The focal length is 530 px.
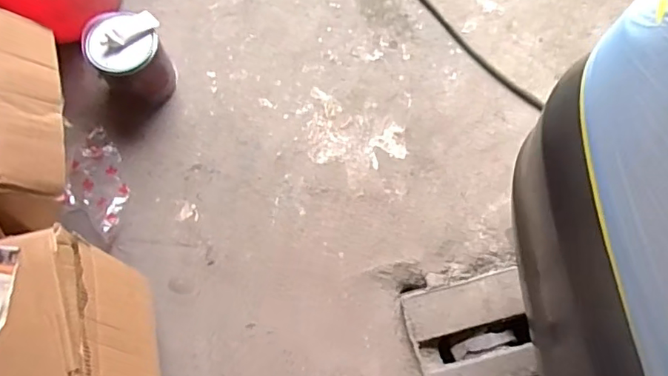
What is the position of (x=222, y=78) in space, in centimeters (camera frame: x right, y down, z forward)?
(-29.0, -28.3, 140.9)

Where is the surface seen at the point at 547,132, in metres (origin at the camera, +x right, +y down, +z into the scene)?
(0.255, -0.065, 0.644)

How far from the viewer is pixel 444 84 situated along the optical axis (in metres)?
1.391

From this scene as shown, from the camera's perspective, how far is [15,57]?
1047mm

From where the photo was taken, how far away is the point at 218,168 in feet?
4.341

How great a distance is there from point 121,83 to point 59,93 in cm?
22.6

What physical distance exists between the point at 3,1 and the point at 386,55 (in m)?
0.904

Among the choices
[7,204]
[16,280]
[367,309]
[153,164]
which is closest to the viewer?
[16,280]

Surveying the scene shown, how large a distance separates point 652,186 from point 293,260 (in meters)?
0.890

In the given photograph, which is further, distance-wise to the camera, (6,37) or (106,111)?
(106,111)

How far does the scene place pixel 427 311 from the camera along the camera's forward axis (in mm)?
1195

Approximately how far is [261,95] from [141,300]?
1.936 feet

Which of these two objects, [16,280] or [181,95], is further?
[181,95]

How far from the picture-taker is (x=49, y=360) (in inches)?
32.89

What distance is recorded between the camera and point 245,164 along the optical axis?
132.4cm

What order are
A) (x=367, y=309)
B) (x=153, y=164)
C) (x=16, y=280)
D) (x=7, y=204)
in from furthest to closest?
(x=153, y=164) → (x=367, y=309) → (x=7, y=204) → (x=16, y=280)

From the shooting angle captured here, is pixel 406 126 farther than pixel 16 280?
Yes

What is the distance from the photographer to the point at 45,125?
1053 mm

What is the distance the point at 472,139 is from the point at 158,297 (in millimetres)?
837

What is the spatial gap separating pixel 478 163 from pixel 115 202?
0.883 meters

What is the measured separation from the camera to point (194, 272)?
123.5 centimetres

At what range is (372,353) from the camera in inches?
45.89

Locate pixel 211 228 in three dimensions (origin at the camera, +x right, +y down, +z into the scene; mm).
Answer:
(-296, 99, 1284)
